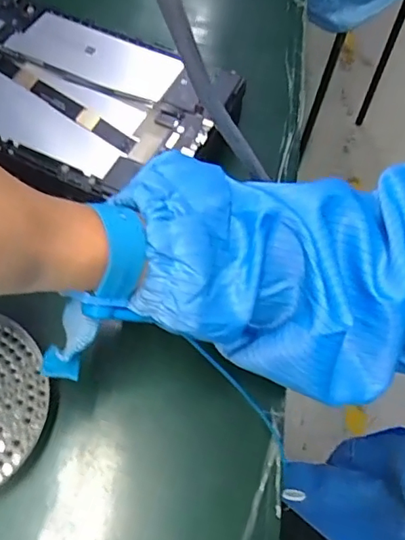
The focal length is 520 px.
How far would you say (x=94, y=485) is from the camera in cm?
28.7

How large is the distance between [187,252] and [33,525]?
17.5 cm

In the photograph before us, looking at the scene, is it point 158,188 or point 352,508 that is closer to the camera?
point 158,188

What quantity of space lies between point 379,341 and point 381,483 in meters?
0.19

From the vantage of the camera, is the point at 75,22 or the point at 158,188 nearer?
the point at 158,188

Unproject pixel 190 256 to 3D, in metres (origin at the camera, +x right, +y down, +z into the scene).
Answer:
(-0.006, -0.006, 0.240)

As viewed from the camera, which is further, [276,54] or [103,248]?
[276,54]

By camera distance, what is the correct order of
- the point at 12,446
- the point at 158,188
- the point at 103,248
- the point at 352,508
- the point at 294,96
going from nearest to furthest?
the point at 103,248 < the point at 158,188 < the point at 12,446 < the point at 352,508 < the point at 294,96

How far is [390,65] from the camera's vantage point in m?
1.30

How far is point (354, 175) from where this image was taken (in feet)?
4.81

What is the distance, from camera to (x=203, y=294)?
243 millimetres

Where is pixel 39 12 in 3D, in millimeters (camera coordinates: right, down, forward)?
(-134, -209, 428)

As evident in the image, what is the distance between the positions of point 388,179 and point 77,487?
25.6 centimetres

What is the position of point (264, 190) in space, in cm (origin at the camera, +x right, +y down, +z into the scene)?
(3.1, -4.0, 27.6)

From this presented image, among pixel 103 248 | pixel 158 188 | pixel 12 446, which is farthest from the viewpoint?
pixel 12 446

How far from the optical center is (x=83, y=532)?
27.5 centimetres

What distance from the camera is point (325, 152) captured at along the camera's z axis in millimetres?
1459

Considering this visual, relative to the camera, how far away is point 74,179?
34.2cm

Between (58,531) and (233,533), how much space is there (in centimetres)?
9.7

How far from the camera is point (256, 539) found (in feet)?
0.94

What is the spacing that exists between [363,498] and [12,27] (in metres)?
0.47

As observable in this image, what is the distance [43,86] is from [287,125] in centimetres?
19.2

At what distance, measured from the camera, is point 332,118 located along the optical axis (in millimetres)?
1488
